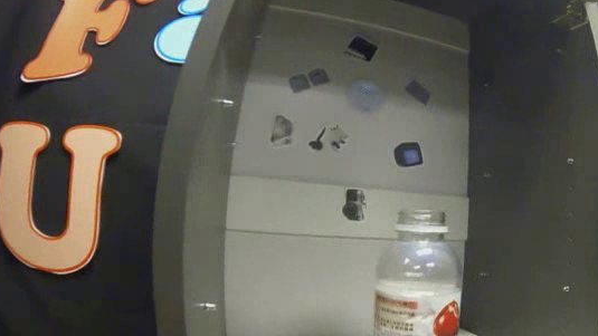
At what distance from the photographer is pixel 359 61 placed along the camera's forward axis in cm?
53.3

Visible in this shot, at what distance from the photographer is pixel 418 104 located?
53.6cm

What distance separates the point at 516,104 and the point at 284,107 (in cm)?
32.3

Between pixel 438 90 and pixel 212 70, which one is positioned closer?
pixel 212 70

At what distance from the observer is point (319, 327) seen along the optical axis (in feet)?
1.513

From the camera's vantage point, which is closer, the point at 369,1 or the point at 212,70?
the point at 212,70

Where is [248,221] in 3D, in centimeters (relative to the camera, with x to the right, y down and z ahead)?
(-6.8, 7.7, 46.7)

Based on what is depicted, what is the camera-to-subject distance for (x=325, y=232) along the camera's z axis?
48.1 cm

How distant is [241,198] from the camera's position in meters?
0.470

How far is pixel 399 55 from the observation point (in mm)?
545

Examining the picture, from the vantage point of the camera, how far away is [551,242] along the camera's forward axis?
0.327 meters

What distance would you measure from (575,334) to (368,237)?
12.12 inches

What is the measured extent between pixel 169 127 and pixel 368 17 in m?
0.483

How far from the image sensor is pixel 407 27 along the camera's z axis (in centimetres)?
55.6

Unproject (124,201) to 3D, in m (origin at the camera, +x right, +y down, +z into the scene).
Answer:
(-0.343, 0.063, 0.636)

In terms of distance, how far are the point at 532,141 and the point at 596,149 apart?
0.361 feet

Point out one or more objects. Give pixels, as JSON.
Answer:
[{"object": "grey cabinet", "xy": [199, 229]}, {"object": "clear bottle", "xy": [416, 318]}]

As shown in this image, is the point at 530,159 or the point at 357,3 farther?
the point at 357,3
